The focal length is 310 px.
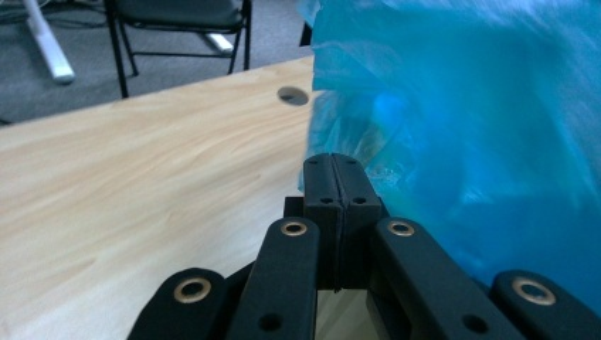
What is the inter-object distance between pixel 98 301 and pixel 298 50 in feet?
5.98

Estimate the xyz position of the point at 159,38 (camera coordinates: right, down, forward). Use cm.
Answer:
(-72.6, -67.7, 157.4)

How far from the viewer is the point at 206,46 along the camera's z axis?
162.5cm

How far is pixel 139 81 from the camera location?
4.443 feet

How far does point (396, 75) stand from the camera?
0.13 meters

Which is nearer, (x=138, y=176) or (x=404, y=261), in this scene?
(x=404, y=261)

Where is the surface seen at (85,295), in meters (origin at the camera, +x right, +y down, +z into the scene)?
(-0.168, 0.098, 0.239)

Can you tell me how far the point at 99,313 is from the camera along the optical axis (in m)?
0.23

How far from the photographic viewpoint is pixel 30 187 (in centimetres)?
28.7

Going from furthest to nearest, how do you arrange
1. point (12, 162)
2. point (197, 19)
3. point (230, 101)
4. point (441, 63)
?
1. point (197, 19)
2. point (230, 101)
3. point (12, 162)
4. point (441, 63)

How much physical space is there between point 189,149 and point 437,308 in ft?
1.14

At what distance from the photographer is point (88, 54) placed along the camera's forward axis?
1410 millimetres

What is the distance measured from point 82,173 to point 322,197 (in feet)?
1.05

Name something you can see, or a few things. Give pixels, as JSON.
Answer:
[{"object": "crumpled blue bag", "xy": [461, 128]}]

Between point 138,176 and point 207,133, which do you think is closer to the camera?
point 138,176

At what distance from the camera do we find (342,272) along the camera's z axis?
84mm

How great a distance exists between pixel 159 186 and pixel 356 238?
0.940 feet

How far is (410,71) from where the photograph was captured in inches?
4.90
